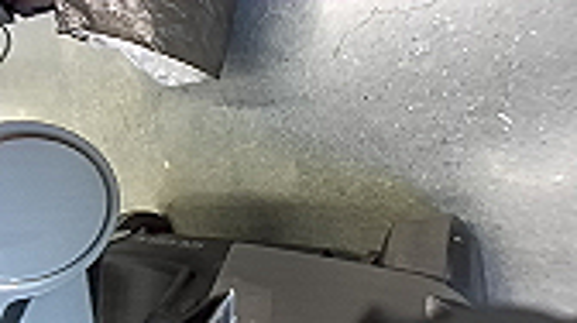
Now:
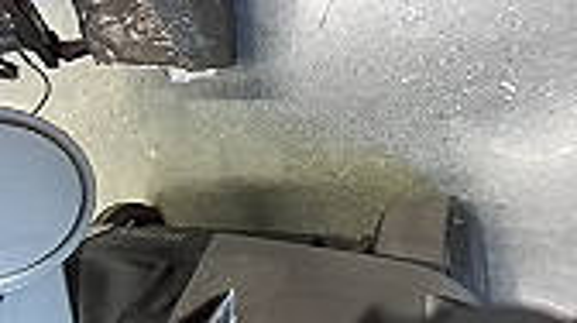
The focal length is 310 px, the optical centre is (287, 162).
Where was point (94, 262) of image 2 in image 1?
[115, 266]
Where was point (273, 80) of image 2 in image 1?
[287, 102]
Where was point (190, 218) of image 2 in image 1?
[200, 228]
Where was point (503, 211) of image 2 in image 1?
[500, 231]
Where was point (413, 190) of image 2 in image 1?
[417, 209]
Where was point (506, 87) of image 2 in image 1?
[502, 119]
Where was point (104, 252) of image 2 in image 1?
[125, 257]
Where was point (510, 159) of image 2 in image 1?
[506, 184]
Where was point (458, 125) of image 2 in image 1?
[459, 151]
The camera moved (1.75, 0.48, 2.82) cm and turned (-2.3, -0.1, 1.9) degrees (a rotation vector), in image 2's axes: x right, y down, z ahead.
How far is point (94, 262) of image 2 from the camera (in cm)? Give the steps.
Same point in image 1: (115, 266)
Lens distortion: small
Without the rotation = (115, 266) rotated by (2.3, 0.1, -1.9) degrees = (121, 258)
Parallax in x = 121 - 94 = 27 px
Pixels from centre = 121 - 287 = -166 px
Depth = (focal length * move right - pixels from centre * move ahead) / parallax = (310 * 1.75 - (-166) * 2.82) / 27 = (542.5 - (-468.12)) / 27 = 1010.62 / 27 = 37.4 cm
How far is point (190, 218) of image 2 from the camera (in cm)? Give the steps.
Same point in image 1: (200, 228)
Lens distortion: small
Without the rotation = (200, 228) rotated by (2.3, 0.1, -1.9) degrees = (203, 218)
Parallax in x = 203 - 190 = 13 px
Pixels from centre = 203 - 287 = -84 px
Depth = (focal length * move right - pixels from centre * move ahead) / parallax = (310 * 1.75 - (-84) * 2.82) / 13 = (542.5 - (-236.88)) / 13 = 779.38 / 13 = 60.0 cm
